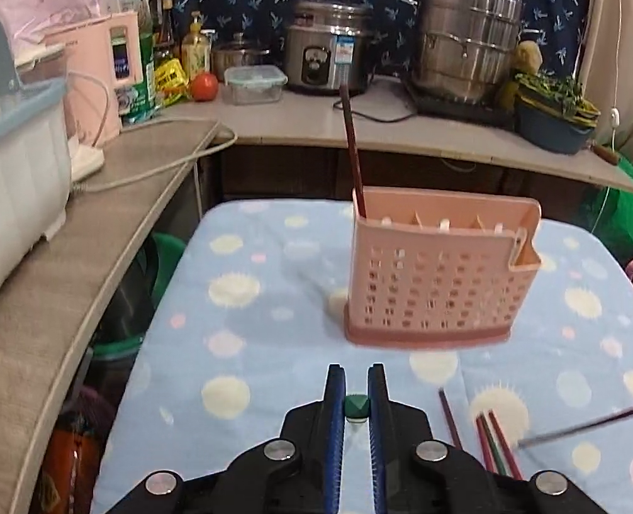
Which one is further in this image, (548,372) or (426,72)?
(426,72)

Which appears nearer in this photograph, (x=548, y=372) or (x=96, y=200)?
(x=548, y=372)

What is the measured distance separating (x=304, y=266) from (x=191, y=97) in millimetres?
687

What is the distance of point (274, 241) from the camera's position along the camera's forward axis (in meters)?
0.523

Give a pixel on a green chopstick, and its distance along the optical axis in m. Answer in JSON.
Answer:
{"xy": [355, 406], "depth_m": 0.118}

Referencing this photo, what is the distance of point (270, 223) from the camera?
558 millimetres

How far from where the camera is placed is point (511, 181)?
898 mm

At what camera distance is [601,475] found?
0.243m

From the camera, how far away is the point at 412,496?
0.207 feet

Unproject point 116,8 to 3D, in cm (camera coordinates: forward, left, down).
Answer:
(82.7, 58.7, -70.6)

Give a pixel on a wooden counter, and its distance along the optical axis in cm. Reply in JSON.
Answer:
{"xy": [60, 294], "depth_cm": 33.4}

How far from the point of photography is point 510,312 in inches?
14.33

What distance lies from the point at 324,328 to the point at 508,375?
19.9 centimetres

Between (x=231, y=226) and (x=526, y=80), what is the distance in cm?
80.0

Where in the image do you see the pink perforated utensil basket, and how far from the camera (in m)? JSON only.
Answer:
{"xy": [437, 275], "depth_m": 0.325}

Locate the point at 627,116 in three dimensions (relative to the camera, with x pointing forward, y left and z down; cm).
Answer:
(101.1, -112.1, -54.4)

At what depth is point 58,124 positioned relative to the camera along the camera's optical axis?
35.6 centimetres

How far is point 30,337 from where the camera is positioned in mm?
287

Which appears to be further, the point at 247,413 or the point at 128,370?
the point at 128,370

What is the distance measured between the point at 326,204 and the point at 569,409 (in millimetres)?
447
